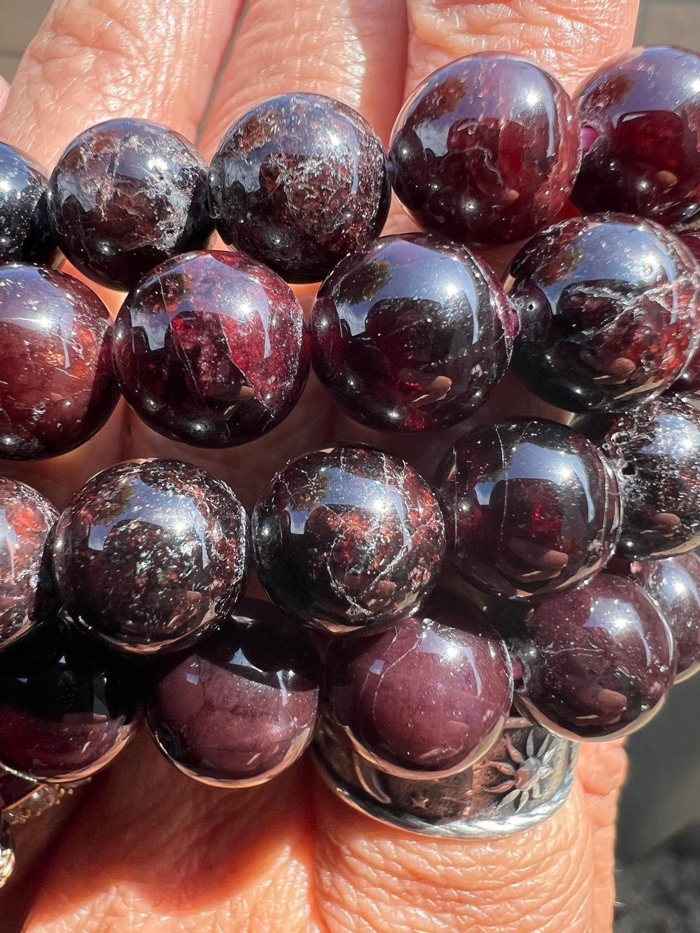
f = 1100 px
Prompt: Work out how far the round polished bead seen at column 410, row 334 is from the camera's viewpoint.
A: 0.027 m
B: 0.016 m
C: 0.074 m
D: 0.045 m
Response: C

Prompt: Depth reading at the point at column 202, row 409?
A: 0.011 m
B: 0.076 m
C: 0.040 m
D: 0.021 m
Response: B

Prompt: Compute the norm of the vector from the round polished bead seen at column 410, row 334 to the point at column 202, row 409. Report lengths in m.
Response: 0.015 m

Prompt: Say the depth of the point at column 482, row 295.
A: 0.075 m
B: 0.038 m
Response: A

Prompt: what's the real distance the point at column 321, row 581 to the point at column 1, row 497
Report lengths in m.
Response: 0.024 m

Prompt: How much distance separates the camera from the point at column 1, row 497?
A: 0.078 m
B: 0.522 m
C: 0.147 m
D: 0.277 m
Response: A

